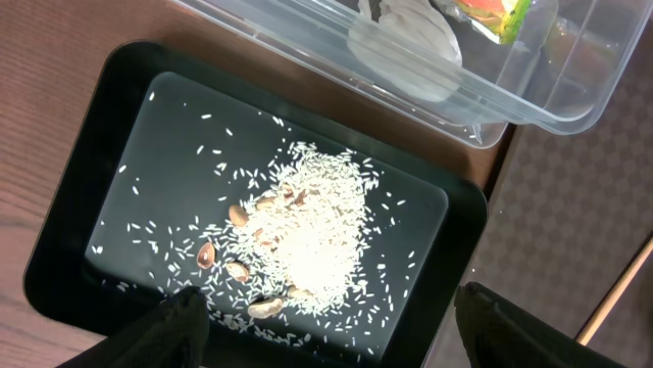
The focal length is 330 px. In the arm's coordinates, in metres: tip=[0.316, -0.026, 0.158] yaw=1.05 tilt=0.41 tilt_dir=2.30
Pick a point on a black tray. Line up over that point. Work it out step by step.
Black tray: at (71, 277)
Going straight down, the gripper lands at: (298, 212)
Offset right in the picture ≈ -0.164 m
Offset up in the picture ≈ -0.047 m
Picture right, in the arm's axes = (cos(yaw), sin(yaw)) = (cos(1.05), sin(1.05)) = (0.498, 0.867)
Picture up, in the arm's axes = (-sin(yaw), cos(yaw)) = (-0.867, 0.498)
Move = offset right * picture right + offset up * picture up = -0.164 * (0.498, 0.867) + (-0.047) * (-0.867, 0.498) = (-0.041, -0.166) m
Goal = tip + move = (0.316, -0.026) + (-0.041, -0.166) = (0.275, -0.192) m
Length of the move = sqrt((-0.041)^2 + (-0.166)^2) = 0.171 m
Already lined up (within 0.02 m)? 0.171 >= 0.02, so no
